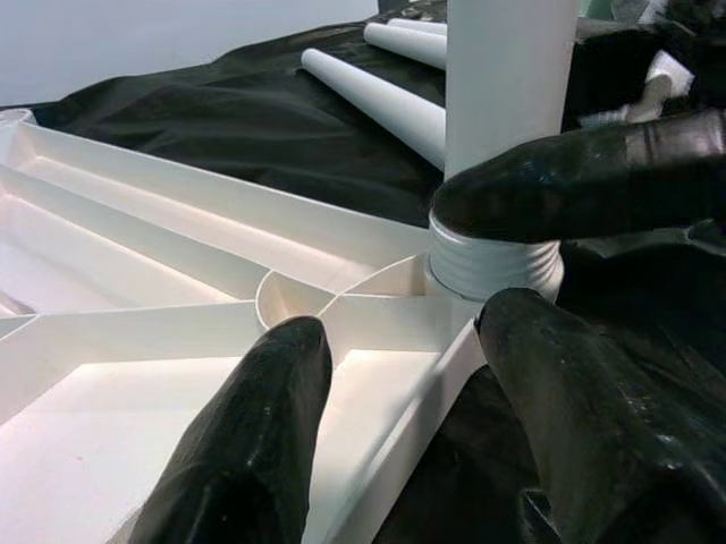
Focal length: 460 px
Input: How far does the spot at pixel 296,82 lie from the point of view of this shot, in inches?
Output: I'd estimate 18 in.
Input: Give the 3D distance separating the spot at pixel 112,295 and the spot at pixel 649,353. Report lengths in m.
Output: Roughly 0.25 m.
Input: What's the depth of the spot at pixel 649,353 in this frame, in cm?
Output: Looks like 18 cm.
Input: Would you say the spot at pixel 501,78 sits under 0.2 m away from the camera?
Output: Yes
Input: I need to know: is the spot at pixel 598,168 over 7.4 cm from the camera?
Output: Yes
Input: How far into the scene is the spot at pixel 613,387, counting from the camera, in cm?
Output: Close to 6 cm.
